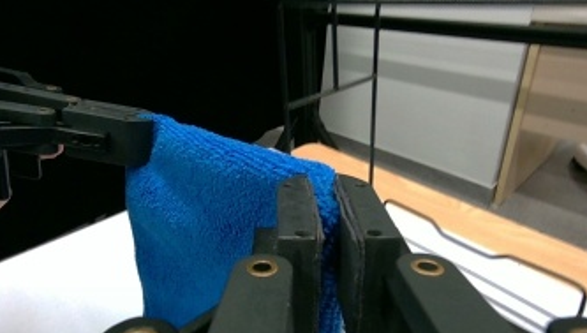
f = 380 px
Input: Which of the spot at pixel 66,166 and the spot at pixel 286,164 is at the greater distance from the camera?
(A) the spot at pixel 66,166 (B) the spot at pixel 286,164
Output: (A) the spot at pixel 66,166
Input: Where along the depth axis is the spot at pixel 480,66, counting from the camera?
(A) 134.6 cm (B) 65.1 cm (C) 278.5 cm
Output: (A) 134.6 cm
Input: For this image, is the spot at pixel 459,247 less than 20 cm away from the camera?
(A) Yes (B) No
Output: (B) No
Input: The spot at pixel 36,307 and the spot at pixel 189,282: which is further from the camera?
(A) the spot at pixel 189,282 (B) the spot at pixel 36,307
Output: (B) the spot at pixel 36,307
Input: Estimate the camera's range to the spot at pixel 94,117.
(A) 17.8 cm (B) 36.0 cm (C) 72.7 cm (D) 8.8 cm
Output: (A) 17.8 cm
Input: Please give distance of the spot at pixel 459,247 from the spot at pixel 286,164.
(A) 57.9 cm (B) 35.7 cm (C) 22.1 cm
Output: (B) 35.7 cm
